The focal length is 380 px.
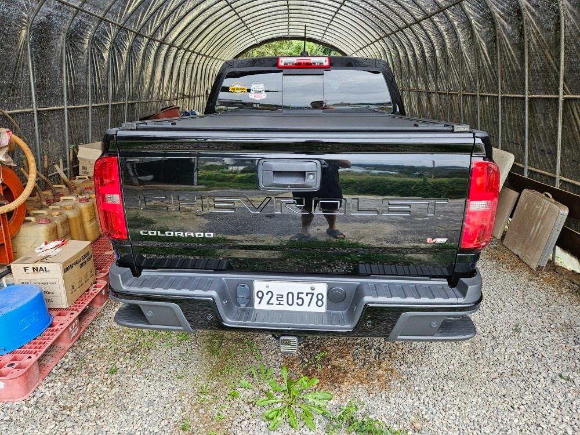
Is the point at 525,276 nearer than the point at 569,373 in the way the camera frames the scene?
No

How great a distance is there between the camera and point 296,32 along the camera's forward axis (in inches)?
720

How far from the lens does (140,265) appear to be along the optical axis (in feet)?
7.18

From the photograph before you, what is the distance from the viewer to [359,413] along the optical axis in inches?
96.7

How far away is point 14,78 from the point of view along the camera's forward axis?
5.55m

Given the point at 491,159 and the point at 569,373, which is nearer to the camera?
the point at 491,159

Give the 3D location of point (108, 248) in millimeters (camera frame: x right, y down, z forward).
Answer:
(-2160, 369, 4547)

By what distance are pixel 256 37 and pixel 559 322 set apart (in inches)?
725

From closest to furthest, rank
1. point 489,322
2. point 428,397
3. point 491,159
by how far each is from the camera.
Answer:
point 491,159
point 428,397
point 489,322

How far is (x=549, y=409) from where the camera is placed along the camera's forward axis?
2.52m

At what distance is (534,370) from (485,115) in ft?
18.0

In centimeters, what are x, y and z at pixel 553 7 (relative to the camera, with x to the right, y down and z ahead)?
(329, -263, 479)

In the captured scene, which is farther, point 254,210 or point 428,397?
point 428,397

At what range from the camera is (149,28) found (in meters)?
9.46

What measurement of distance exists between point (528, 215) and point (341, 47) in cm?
1608

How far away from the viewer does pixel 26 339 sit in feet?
9.20

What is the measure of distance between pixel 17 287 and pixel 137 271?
4.91 ft

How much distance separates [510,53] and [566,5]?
4.94 ft

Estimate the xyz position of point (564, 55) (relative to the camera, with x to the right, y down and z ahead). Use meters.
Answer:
(3.34, -1.97, 4.66)

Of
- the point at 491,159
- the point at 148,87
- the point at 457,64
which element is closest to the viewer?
the point at 491,159

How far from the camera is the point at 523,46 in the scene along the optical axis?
559cm

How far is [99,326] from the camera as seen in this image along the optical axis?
3.37 metres

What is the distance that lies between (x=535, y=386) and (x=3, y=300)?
153 inches
